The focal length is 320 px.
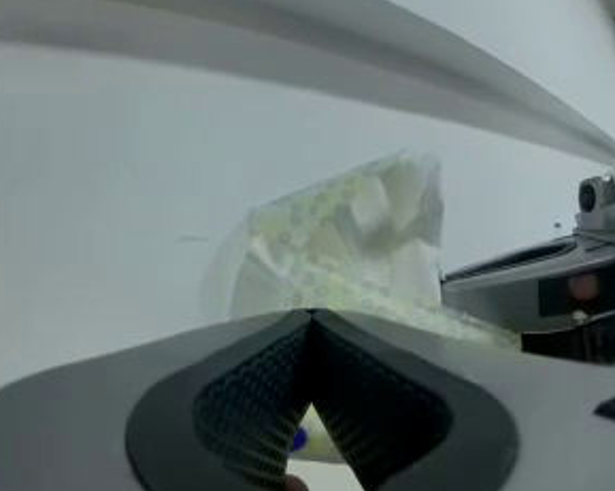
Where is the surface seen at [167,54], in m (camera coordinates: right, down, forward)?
(-0.227, -0.291, 0.419)

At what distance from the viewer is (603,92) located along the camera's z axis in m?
1.250

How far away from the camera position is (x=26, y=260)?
391 mm

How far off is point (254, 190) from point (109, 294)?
0.291 metres

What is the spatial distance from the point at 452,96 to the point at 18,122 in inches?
38.90

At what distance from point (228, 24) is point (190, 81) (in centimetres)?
12.9

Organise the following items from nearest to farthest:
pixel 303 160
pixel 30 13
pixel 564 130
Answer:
pixel 30 13 < pixel 303 160 < pixel 564 130

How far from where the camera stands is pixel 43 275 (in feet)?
1.340

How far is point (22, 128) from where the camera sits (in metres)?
0.344

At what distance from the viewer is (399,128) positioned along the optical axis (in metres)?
0.707

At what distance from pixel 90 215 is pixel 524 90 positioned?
1.235 m

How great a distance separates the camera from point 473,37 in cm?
56.5

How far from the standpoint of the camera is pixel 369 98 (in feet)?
2.110

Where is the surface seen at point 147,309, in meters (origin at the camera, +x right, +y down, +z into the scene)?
(-0.254, 0.111, 0.503)

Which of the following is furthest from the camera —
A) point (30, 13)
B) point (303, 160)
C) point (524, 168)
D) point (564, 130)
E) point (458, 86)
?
point (564, 130)

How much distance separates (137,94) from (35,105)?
0.502 feet

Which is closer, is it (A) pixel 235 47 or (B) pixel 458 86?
(A) pixel 235 47

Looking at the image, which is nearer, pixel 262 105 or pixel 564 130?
pixel 262 105

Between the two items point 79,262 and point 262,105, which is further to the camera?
point 262,105

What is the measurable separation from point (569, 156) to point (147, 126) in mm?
2039

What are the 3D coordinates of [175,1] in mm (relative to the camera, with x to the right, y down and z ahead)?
(-222, -385, 397)

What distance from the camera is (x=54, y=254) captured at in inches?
16.16

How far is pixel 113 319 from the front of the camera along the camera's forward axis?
47.8cm
